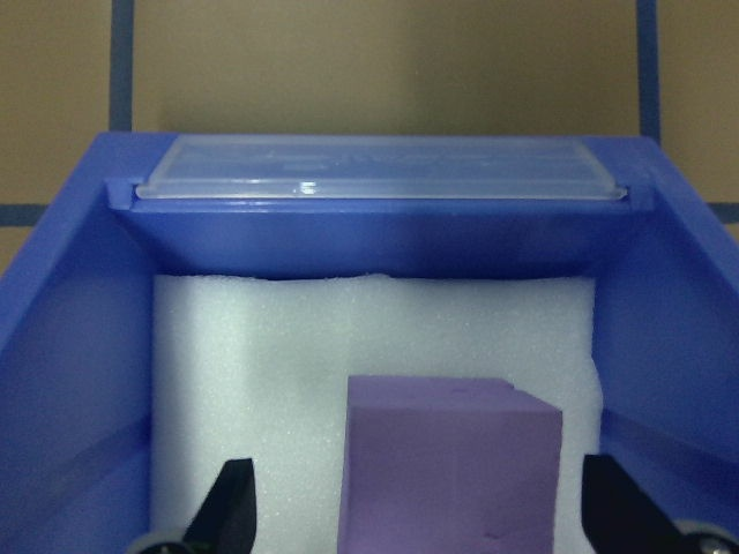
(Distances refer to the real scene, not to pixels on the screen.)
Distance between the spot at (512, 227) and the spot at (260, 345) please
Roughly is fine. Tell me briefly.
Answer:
approx 101 millimeters
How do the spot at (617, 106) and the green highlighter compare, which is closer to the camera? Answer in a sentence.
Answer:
I can't find the green highlighter in this picture.
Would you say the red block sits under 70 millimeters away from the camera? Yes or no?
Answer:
No red block in view, so I can't say.
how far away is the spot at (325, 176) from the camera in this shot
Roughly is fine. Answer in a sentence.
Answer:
The spot at (325, 176) sits about 174 millimeters away.
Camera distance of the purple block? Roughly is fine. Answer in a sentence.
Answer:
The purple block sits about 144 millimeters away.
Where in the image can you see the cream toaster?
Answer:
I can't answer that: there isn't a cream toaster in the photo.
